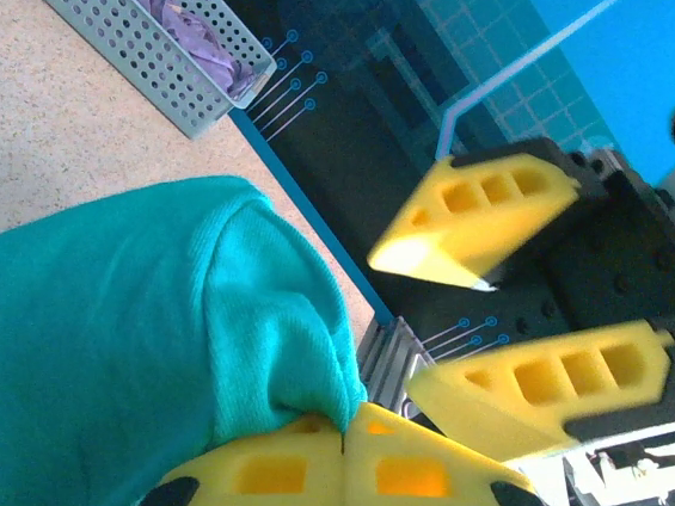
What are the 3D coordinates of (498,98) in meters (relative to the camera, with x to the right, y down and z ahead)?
(0.218, -0.209, 0.628)

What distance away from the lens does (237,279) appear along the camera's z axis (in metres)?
0.086

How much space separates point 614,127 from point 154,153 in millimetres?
570

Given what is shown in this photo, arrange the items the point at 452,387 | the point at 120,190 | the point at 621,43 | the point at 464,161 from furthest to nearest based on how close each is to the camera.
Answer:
1. the point at 621,43
2. the point at 120,190
3. the point at 464,161
4. the point at 452,387

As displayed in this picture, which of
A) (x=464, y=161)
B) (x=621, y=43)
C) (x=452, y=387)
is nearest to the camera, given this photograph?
(x=452, y=387)

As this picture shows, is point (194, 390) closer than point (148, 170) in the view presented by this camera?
Yes

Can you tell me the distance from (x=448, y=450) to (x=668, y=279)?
4.21 inches

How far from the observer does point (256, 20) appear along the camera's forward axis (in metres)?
0.689

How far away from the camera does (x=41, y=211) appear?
0.373 metres

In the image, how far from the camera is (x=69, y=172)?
41.4cm

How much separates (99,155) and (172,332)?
1.424 ft

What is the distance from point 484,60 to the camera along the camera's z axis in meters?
0.617

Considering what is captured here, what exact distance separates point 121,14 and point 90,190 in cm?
21.1

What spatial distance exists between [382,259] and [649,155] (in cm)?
61.2

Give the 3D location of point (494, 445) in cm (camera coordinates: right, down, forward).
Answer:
(3.9, 4.9, 11.6)

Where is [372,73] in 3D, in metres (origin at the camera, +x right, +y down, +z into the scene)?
(0.049, -0.257, 0.667)

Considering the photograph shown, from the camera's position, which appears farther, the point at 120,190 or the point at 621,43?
the point at 621,43

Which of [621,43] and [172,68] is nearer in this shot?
[172,68]

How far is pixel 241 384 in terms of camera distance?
75 millimetres

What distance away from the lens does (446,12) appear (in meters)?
0.611

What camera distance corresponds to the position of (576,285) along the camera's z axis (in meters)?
0.166

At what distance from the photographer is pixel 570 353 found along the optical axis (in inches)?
4.64
